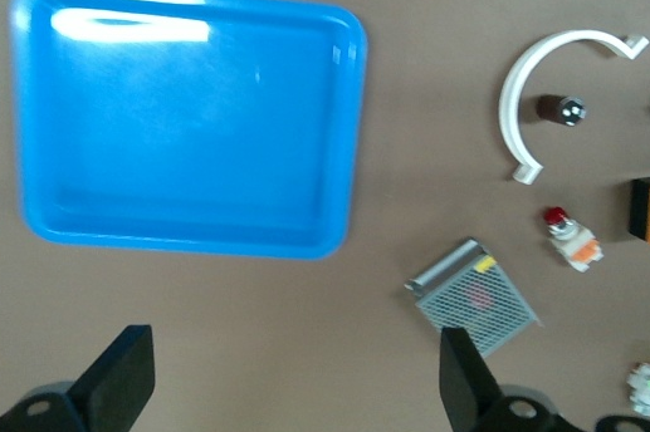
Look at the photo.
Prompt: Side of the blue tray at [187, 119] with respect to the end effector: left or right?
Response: left

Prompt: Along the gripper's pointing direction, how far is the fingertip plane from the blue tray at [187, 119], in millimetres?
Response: ~357mm

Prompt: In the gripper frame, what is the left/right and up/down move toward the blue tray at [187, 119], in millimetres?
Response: 137mm to the left, 84mm up

